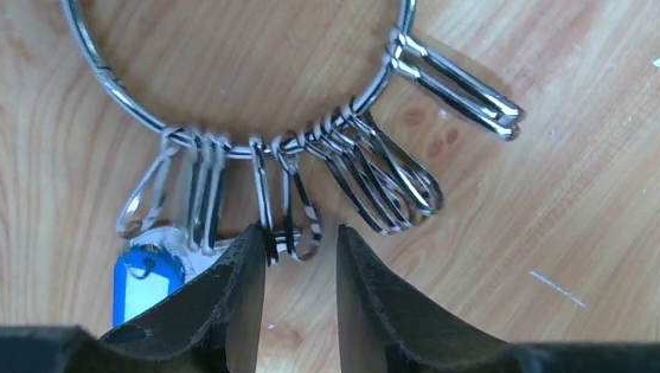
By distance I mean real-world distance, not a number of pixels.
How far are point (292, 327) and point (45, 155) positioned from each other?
0.095 m

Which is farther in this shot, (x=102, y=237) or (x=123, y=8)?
(x=102, y=237)

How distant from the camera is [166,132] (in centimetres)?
13.6

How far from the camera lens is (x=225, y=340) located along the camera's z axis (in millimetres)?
74

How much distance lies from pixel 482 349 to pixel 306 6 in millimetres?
85

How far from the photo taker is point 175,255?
153mm

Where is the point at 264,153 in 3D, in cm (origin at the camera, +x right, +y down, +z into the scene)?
(-1.8, -0.9, 13.8)

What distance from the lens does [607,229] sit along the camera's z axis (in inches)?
5.78

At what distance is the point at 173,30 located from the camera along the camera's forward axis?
0.124 metres

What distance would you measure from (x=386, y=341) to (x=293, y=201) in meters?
0.077

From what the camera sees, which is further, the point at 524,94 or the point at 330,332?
the point at 330,332

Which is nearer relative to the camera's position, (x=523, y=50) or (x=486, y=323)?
(x=523, y=50)

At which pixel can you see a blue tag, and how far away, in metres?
[146, 283], 0.154 metres

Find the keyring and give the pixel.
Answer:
(104, 79)

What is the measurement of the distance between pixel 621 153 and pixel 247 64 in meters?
0.099

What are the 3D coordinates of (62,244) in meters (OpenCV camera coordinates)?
(-0.087, 0.019, 0.162)

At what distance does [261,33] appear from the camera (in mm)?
124

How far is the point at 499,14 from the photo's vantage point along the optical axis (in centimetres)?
11.8

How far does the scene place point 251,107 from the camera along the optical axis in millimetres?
134
